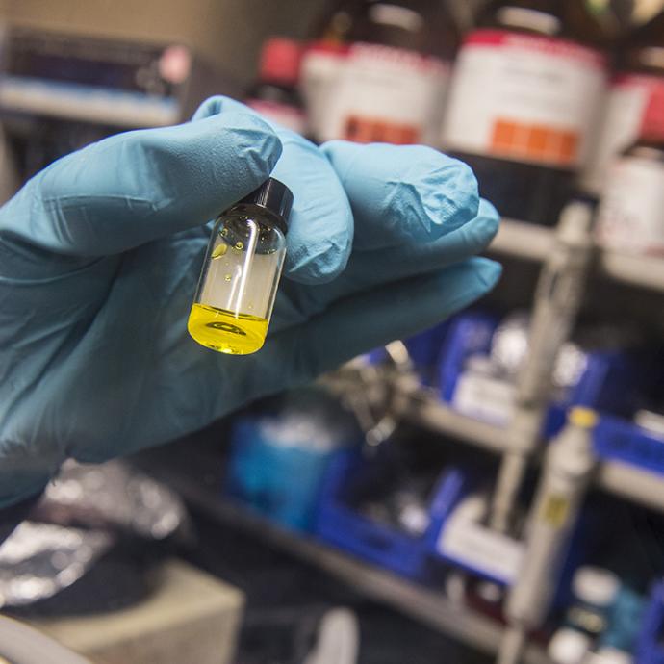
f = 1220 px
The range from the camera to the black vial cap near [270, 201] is 30.0 centimetres.
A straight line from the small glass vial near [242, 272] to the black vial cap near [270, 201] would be 1.9 centimetres long.
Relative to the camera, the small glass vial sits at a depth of 29.6 centimetres.
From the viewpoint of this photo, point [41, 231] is 32.3 centimetres away.
